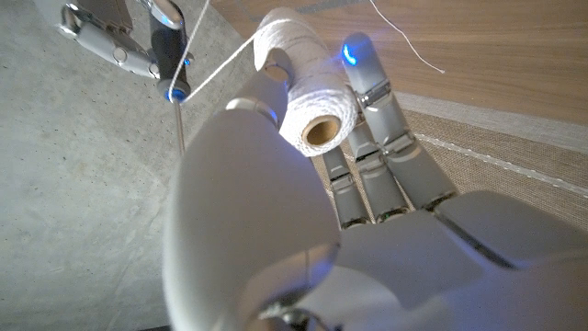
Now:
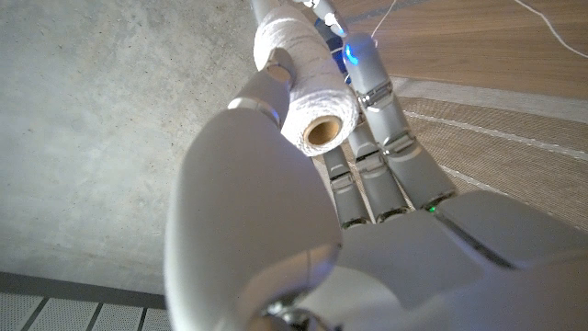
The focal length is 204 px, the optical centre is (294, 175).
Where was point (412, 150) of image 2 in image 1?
on the gripper
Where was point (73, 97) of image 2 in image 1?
out of view
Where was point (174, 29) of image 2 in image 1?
hidden
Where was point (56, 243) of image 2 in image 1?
out of view
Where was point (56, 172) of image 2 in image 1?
out of view
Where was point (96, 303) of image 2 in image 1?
out of view
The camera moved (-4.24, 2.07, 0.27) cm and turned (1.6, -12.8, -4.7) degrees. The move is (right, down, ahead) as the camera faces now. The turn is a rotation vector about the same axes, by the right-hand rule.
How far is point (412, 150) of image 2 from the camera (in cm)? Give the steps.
In image 1: it moves with the camera, so can't triangulate
Depth by eye ≈ 10.3 cm
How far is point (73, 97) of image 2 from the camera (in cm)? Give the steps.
In image 1: out of view, so can't triangulate
Depth by eye ≈ 82.7 cm
